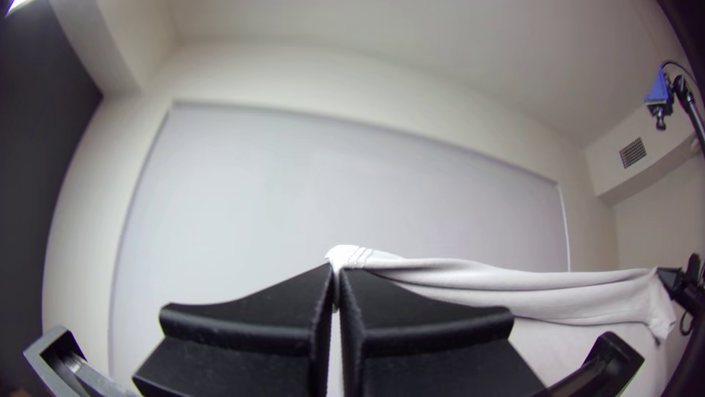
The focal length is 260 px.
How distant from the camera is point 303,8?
83.8 cm

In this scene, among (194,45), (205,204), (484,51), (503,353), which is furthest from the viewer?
(194,45)

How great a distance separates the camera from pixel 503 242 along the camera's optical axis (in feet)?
2.508

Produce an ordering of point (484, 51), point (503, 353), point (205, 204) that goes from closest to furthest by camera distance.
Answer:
point (503, 353)
point (205, 204)
point (484, 51)

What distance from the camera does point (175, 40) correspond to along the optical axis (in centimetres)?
92.0

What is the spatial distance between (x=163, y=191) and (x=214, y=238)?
0.905 feet

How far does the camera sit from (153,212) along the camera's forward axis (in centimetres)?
70.0

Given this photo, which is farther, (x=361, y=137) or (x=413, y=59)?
(x=413, y=59)

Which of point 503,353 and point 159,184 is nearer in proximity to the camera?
point 503,353

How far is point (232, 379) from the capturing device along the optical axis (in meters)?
0.031

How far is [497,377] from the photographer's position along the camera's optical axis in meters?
0.029

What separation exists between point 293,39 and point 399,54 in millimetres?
489

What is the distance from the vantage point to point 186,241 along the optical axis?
0.682 meters

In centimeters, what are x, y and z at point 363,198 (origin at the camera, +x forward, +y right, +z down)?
(77.4, 8.1, -1.0)

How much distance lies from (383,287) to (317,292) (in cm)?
2.0

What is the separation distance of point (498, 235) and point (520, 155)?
1.411ft

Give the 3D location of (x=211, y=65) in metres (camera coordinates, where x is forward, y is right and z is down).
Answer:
(0.929, -0.565, -0.619)

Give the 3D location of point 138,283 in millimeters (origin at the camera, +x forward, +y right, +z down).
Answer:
(614, -652, 270)

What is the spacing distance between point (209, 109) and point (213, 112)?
31 mm

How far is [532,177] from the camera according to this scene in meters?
0.879

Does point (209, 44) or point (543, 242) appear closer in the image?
point (543, 242)

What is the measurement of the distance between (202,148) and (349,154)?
51.7cm

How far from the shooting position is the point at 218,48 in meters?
0.972
